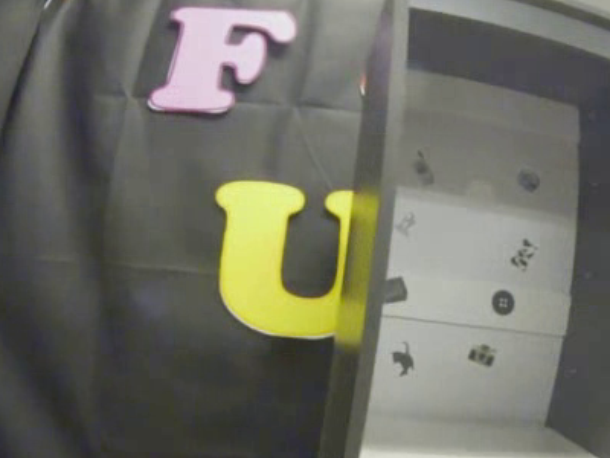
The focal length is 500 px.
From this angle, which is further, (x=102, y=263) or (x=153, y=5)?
(x=153, y=5)

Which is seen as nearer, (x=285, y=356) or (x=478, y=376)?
(x=478, y=376)

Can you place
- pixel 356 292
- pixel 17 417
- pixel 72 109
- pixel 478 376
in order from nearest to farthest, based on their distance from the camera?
pixel 356 292
pixel 478 376
pixel 17 417
pixel 72 109

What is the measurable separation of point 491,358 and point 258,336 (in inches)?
16.79

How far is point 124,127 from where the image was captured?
0.99 meters

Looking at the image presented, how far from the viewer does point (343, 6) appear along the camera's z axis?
1.12 m

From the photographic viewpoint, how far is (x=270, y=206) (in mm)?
946

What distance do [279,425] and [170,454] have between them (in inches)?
9.31

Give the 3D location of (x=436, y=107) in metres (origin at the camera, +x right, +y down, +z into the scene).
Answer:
(0.222, -0.243, 0.793)

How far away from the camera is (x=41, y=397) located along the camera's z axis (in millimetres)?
823

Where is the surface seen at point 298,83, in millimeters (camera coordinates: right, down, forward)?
(-13, -373, 1048)

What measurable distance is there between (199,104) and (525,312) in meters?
0.80

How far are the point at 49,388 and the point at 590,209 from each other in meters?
1.07

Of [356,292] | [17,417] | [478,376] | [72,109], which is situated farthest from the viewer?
[72,109]

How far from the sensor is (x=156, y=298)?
2.943ft

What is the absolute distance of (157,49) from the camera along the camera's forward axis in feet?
3.47

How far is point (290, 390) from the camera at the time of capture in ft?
2.83

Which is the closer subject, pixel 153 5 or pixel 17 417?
pixel 17 417

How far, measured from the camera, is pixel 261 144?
1000 millimetres

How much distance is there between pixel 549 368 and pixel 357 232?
435 millimetres

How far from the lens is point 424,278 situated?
0.74 meters

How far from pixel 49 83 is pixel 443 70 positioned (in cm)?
83.8

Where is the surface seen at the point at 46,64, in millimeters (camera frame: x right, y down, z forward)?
(-598, -479, 992)
